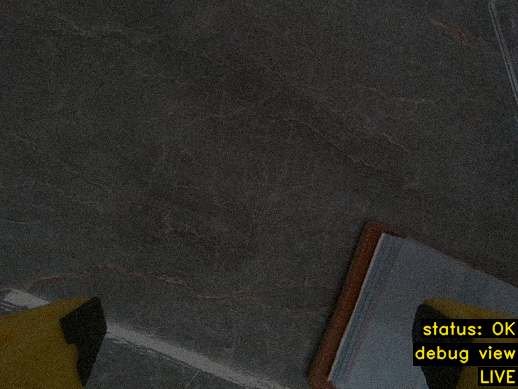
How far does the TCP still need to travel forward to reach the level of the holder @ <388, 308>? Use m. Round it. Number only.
0.07
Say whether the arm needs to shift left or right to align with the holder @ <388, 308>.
right
